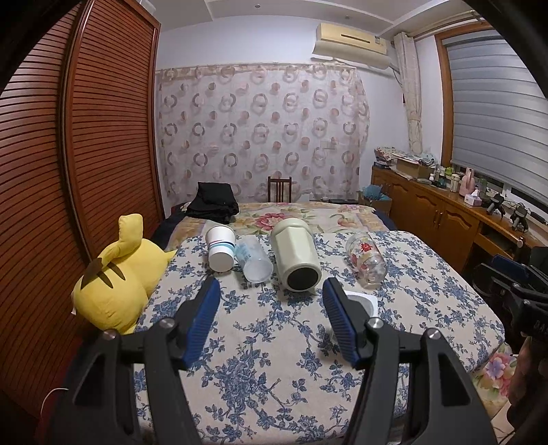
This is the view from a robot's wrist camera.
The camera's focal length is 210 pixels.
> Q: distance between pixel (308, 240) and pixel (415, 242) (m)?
Straight line: 0.37 meters.
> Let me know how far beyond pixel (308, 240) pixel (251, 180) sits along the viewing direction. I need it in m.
1.76 meters, approximately.
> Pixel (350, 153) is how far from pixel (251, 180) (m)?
Looks like 1.11 meters.
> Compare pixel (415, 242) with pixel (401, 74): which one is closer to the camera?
Pixel (415, 242) is nearer the lens.
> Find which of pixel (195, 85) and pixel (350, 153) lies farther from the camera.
Pixel (350, 153) is more distant.
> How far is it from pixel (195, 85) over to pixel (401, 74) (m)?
I'd say 2.20 meters.
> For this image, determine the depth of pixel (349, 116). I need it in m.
1.89 meters from the camera.
